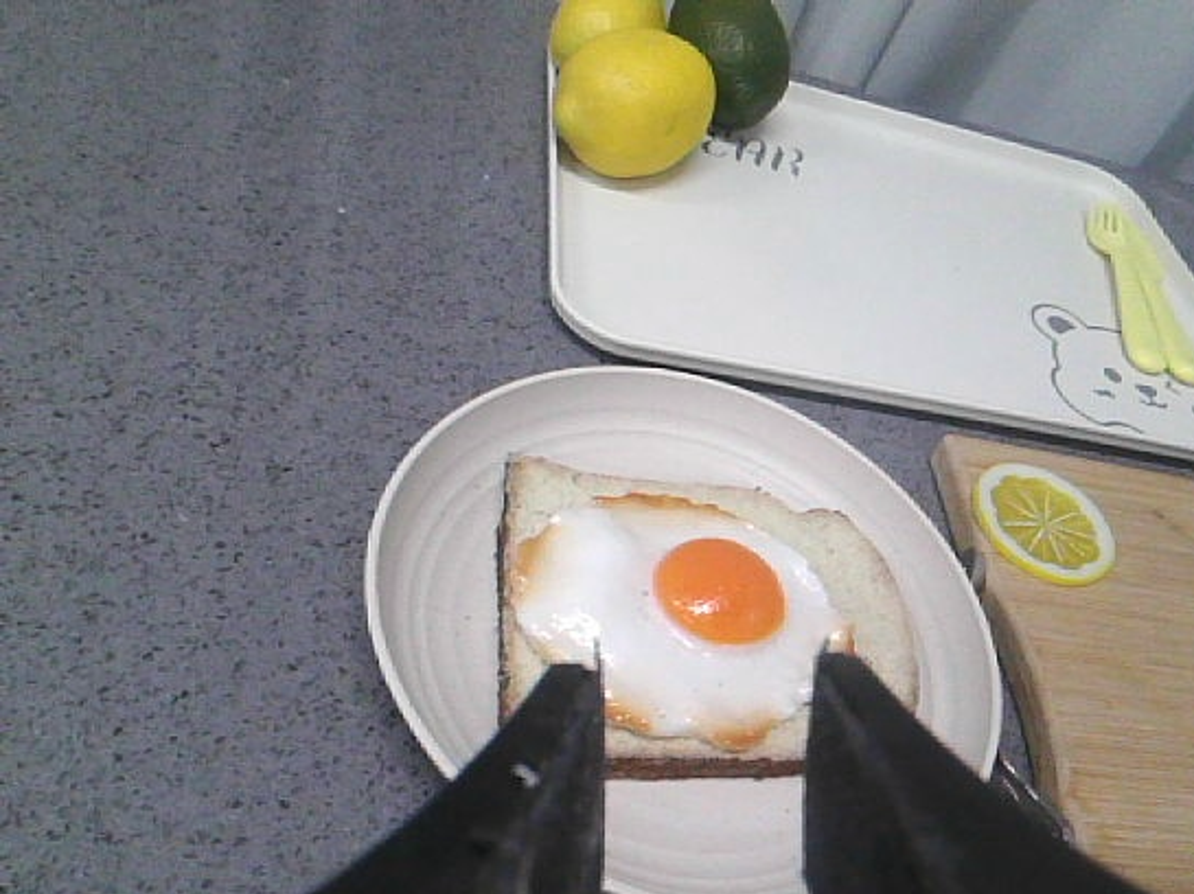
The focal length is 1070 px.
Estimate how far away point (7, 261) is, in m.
0.362
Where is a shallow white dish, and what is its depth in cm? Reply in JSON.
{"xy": [713, 844], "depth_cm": 29.8}
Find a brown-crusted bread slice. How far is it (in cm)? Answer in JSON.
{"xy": [542, 487], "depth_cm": 34.1}
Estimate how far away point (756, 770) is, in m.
0.309
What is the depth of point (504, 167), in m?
0.493
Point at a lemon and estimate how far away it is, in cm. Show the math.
Position in the image: (1039, 520)
Edges: (975, 485), (1113, 562)
Size in pixels = √((1113 − 975)² + (562 − 485)²) = 158 px
Actual size ≈ 5.9 cm
Depth = focal length × actual size / size in pixels = 1070 × 5.9 / 158 = 40.0 cm
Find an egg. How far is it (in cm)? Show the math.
Position in the image: (704, 614)
Edges: (568, 509), (790, 717)
Size in pixels = √((790 − 568)² + (717 − 509)²) = 304 px
Actual size ≈ 9.2 cm
Depth = focal length × actual size / size in pixels = 1070 × 9.2 / 304 = 32.4 cm
